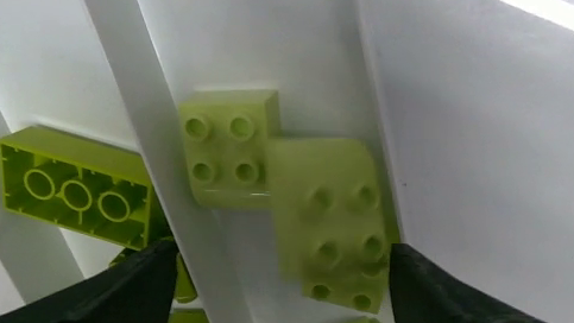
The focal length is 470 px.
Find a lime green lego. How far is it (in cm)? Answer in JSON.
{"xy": [228, 125], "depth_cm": 15.6}
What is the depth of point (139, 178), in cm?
17.4
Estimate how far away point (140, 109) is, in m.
0.161
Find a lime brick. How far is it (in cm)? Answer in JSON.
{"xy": [88, 187], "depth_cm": 18.0}
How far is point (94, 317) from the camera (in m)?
0.092
